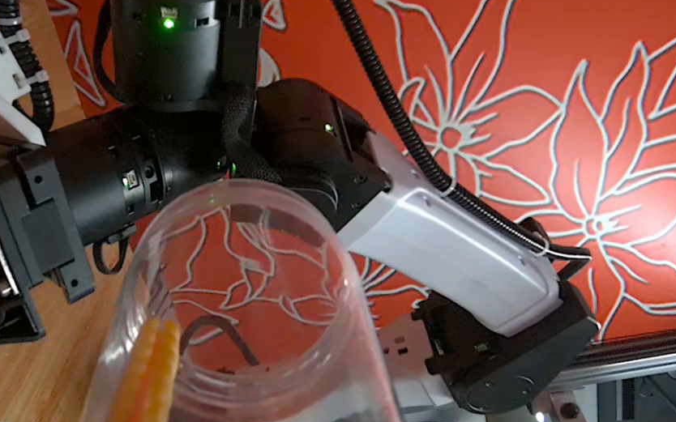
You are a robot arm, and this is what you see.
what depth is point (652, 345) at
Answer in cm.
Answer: 92.4
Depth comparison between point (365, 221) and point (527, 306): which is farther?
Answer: point (527, 306)
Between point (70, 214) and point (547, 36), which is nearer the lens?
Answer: point (70, 214)
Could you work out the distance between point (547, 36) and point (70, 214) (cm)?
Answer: 67.6
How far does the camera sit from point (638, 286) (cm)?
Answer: 90.2
